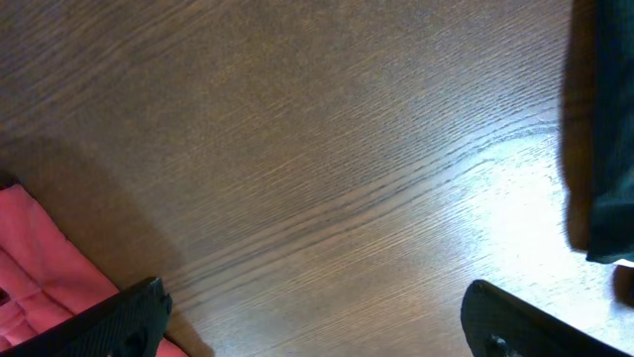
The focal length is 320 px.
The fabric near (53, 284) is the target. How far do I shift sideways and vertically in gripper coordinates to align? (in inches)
6.8 inches to the left, then 3.1 inches down.

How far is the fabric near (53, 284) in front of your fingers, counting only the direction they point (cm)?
8.8 centimeters.

